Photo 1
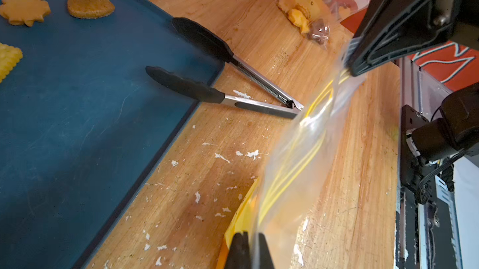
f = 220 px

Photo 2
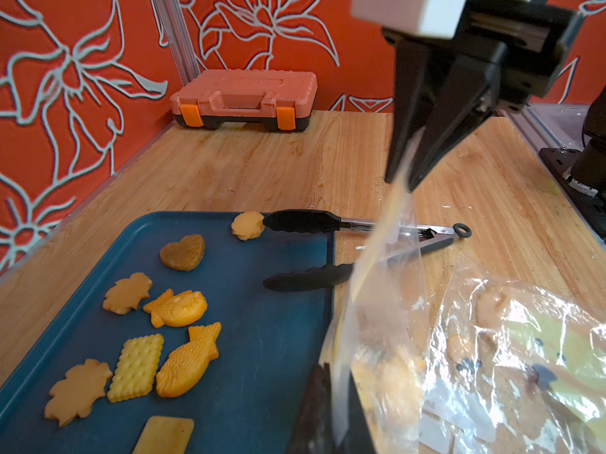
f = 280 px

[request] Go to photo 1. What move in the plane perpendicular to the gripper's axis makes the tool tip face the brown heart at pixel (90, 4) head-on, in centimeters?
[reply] It needs 21.2 cm left and 8.3 cm up.
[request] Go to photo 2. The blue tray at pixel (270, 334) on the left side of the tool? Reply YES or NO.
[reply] YES
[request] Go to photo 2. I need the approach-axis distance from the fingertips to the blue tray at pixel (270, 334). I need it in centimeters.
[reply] About 12.8 cm along the axis.
